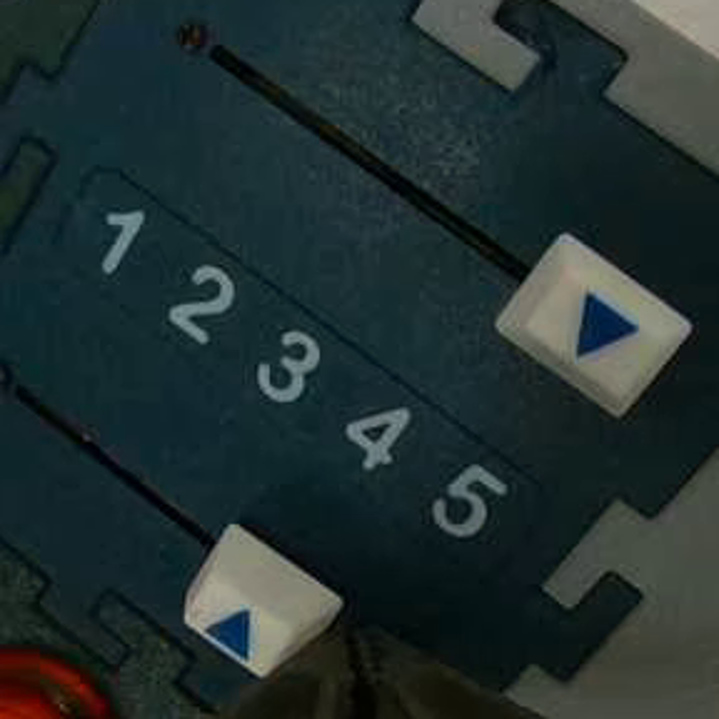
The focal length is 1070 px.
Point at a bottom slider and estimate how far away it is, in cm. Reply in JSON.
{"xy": [258, 597], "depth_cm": 14.2}
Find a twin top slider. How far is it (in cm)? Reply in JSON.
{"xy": [592, 328], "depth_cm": 11.8}
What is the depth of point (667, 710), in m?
0.141
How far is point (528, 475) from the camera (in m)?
0.139
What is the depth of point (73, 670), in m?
0.164
